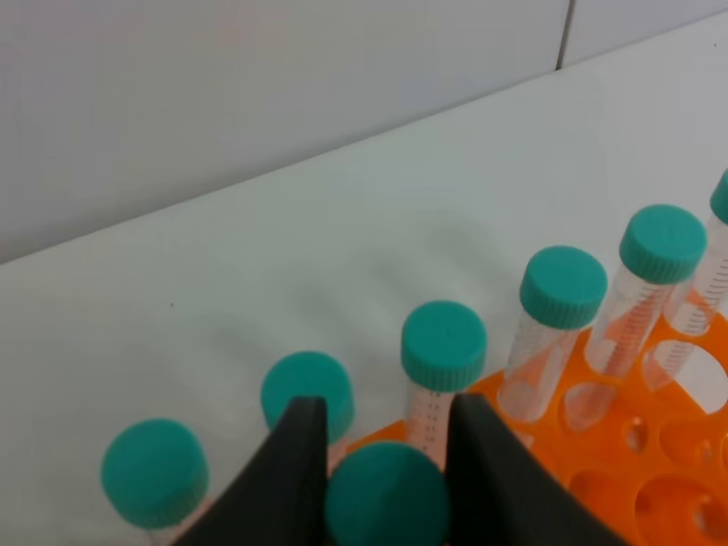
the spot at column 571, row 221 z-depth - 41 cm
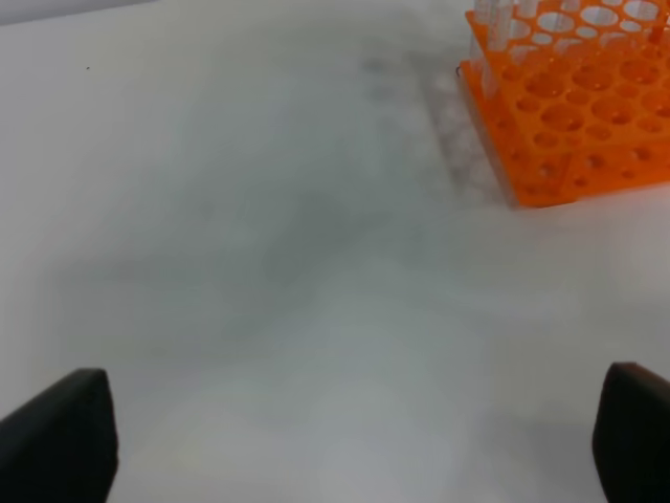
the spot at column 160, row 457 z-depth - 34 cm
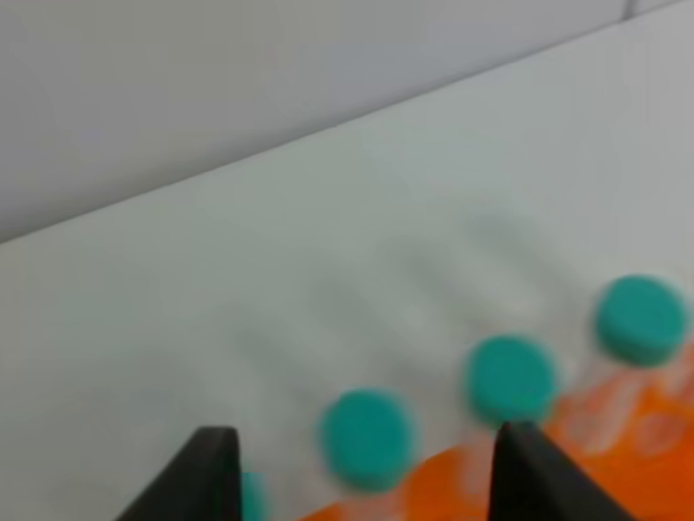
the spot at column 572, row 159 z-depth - 44 cm
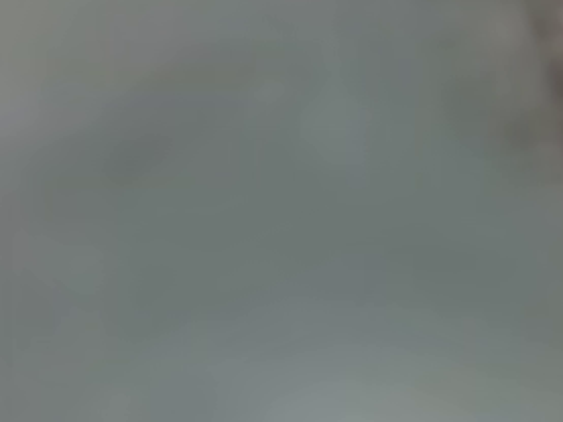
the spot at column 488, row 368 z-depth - 39 cm
